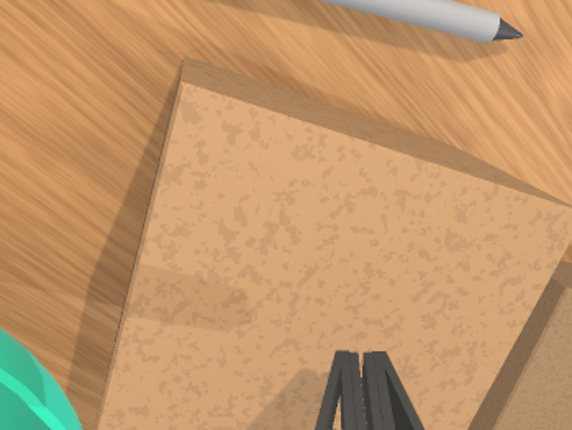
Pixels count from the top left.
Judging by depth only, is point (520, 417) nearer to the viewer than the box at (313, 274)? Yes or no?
no
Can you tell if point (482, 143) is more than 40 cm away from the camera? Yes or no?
no
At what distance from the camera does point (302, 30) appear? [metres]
about 0.163 m
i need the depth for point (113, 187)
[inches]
about 6.7 in
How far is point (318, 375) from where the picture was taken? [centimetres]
about 12.4 cm
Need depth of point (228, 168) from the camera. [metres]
about 0.105 m
